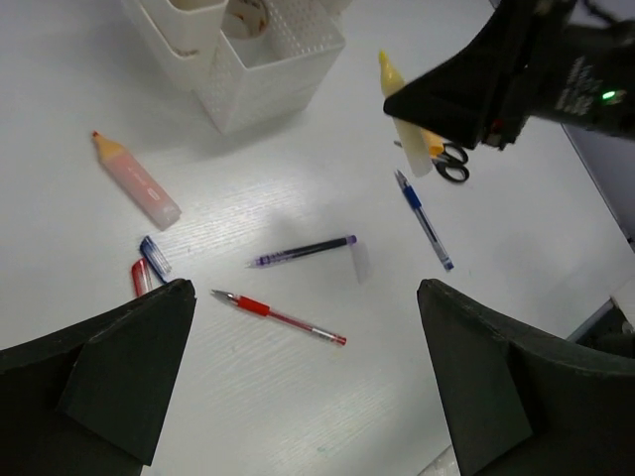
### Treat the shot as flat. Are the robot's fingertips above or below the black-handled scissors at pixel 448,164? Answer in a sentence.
The robot's fingertips appear below the black-handled scissors at pixel 448,164 in the shot.

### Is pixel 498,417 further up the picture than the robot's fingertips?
No.

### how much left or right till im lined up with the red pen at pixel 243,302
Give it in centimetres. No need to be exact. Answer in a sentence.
It's 6 cm left.

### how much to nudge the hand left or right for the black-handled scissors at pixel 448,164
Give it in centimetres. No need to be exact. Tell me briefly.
About 18 cm right, I think.

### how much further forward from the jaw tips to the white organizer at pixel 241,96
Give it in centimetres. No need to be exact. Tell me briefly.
Still 23 cm.

